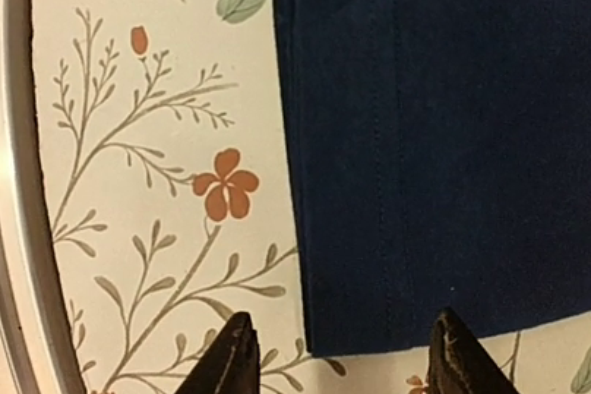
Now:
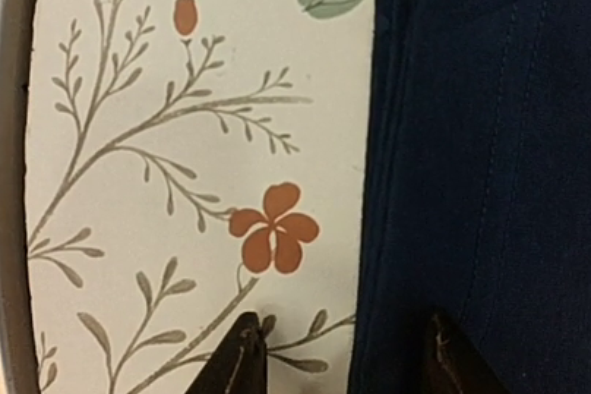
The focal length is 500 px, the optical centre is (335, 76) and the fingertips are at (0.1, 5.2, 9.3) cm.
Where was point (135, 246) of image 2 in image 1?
[128, 217]
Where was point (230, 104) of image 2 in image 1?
[180, 98]
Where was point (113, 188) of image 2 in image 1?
[107, 175]
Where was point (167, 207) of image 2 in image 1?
[147, 182]
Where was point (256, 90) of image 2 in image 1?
[197, 84]
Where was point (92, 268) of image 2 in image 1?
[100, 240]
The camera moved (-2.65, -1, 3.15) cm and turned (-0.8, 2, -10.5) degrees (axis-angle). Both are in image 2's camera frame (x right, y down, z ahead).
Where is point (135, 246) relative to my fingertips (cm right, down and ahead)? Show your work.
Match in image 1: (128, 217)
Lens distortion: large, but it has little effect on this depth
With the camera's turn undone = (128, 217) rotated by (0.8, -2, 10.5) degrees = (86, 170)
Disparity in y = 170 - 246 = -76 px
Pixels from centre = 170 - 76 = 94 px
Depth = (focal length · move down - pixels from centre · move ahead) / disparity = (500 · (-1) - 94 · 3.15) / (-76) = (-500 - 296.1) / (-76) = -796.1 / (-76) = 10.5 cm
Right of the camera ≈ -4.7 cm
Down from the camera ≈ 4.0 cm
From the fingertips = (right, down, depth) - fingertips = (-4.7, 4.0, 10.5) - (0.1, 5.2, 9.3) = (-4.8, -1.2, 1.2) cm
If I closed now, would that point be between the fingertips? no
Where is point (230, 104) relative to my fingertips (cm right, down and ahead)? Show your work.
Match in image 1: (180, 98)
Lens distortion: small
With the camera's turn undone = (180, 98) rotated by (0.8, -2, 10.5) degrees = (160, 61)
Disparity in x = 160 - 230 = -70 px
Pixels from centre = 160 - 335 = -175 px
Depth = (focal length · move right - pixels from centre · move ahead) / disparity = (500 · (-2.65) - (-175) · 3.15) / (-70) = (-1325 - (-551.25)) / (-70) = -773.75 / (-70) = 11.1 cm
Right of the camera = (x - centre x) · depth / focal length = (230 - 335) · 11.1 / 500 = -2.3 cm
Down from the camera = (y - centre y) · depth / focal length = (104 - 76) · 11.1 / 500 = 0.6 cm
From the fingertips = (right, down, depth) - fingertips = (-2.3, 0.6, 11.1) - (0.1, 5.2, 9.3) = (-2.4, -4.6, 1.8) cm
If I closed now, would that point be between the fingertips? no
